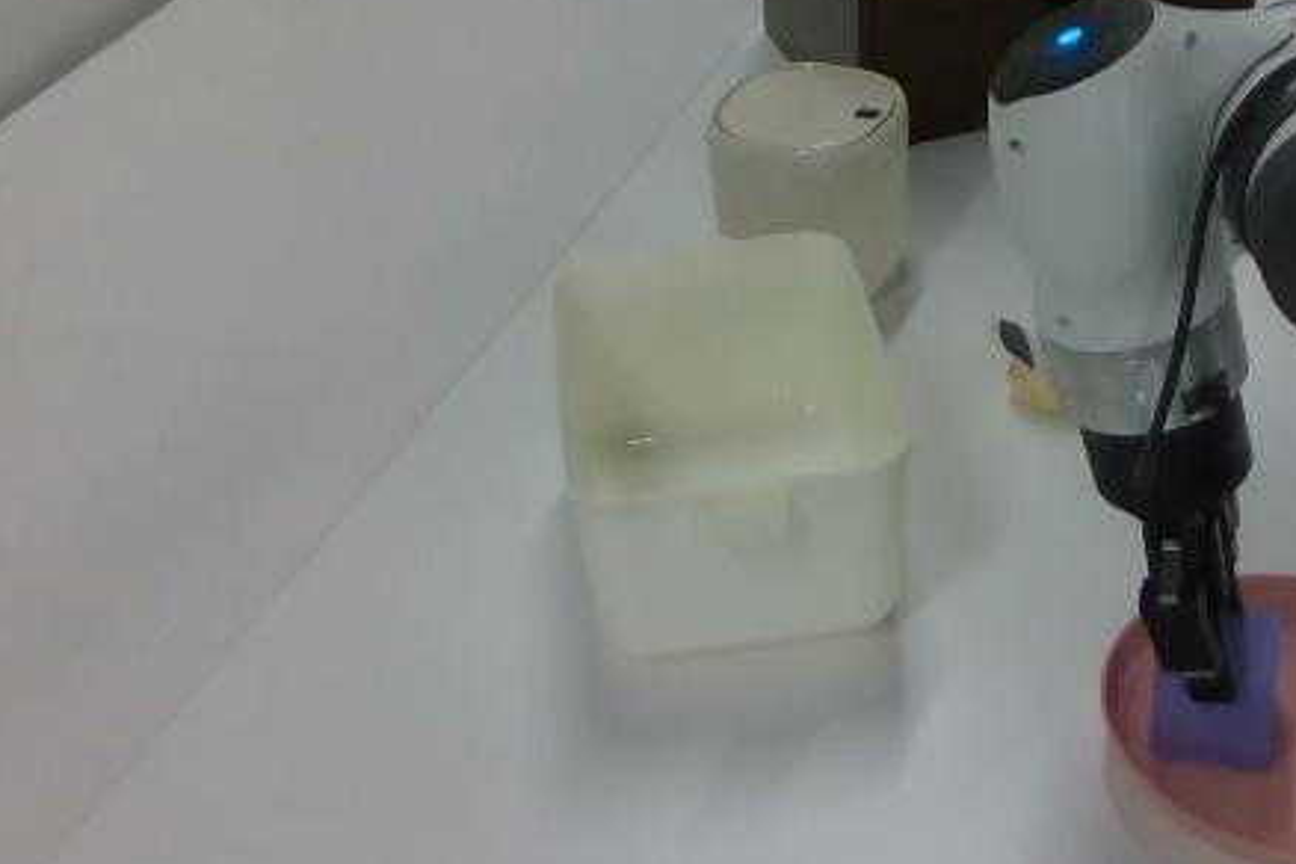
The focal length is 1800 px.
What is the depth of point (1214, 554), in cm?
84.9
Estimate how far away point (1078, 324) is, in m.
0.769
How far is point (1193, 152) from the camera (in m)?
0.733
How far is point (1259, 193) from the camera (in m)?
0.692
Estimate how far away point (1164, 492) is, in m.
0.815
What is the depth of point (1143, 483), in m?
0.816
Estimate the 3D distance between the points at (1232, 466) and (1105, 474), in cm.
5.7
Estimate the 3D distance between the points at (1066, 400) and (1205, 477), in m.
0.072
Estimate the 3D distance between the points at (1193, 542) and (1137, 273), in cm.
15.4
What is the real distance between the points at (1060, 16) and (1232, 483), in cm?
23.0
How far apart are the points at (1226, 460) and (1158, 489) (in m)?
0.033
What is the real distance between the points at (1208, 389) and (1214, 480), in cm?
5.6
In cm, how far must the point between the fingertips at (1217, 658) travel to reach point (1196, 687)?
4.3
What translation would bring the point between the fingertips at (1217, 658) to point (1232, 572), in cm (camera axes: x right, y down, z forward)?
0.7, -4.4, -0.3
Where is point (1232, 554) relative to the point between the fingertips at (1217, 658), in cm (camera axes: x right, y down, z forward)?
0.5, -5.4, -1.1
